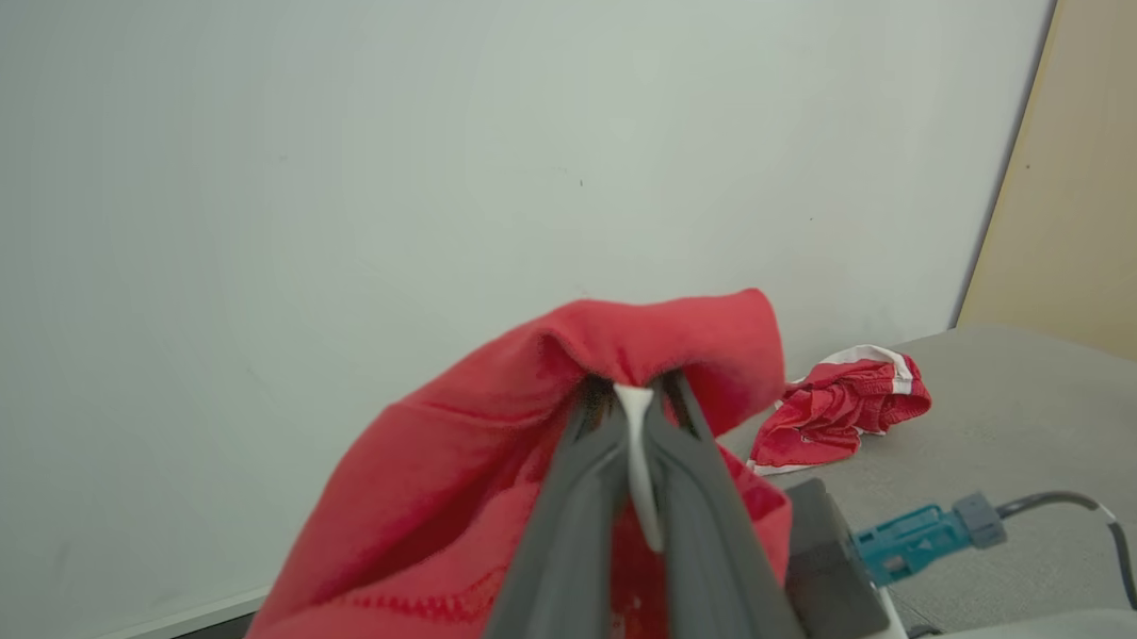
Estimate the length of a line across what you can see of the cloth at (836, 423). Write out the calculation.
Actual size ~ 9.8 cm
Edges: (807, 374), (854, 453)
Size in pixels = sqrt((854 - 807)**2 + (453 - 374)**2) = 92 px
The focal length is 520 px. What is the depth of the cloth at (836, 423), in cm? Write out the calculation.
Depth = focal length * actual size / size in pixels = 520 * 9.8 / 92 = 55.4 cm
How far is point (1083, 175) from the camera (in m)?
1.176
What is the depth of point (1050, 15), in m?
1.331
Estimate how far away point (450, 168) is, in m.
0.602
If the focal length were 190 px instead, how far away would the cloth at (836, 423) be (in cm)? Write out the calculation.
Depth = focal length * actual size / size in pixels = 190 * 9.8 / 92 = 20.2 cm
